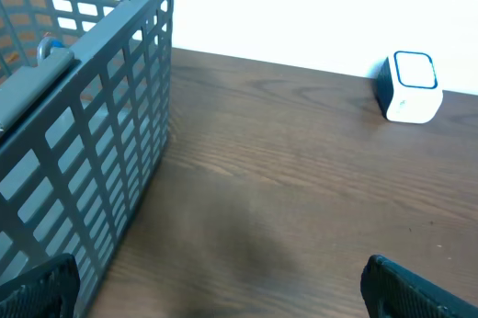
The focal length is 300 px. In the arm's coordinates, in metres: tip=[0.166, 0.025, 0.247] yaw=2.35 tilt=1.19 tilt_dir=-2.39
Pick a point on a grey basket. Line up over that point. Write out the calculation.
Grey basket: at (39, 168)
Where the gripper would land: below the image
Offset right in the image ≈ -0.092 m
Offset up in the image ≈ 0.064 m
Image right, in the arm's axes = (cos(yaw), sin(yaw)) = (cos(2.35), sin(2.35)) = (-0.703, 0.711)
Image up, in the arm's axes = (-sin(yaw), cos(yaw)) = (-0.711, -0.703)
Move = offset right × image right + offset up × image up = -0.092 × (-0.703, 0.711) + 0.064 × (-0.711, -0.703) = (0.019, -0.110) m
Goal = tip + move = (0.166, 0.025) + (0.019, -0.110) = (0.185, -0.085) m
Distance to move = √(0.019² + (-0.110)²) = 0.112 m
Lined up to begin with (within 0.02 m)? 0.112 ≥ 0.02, so no
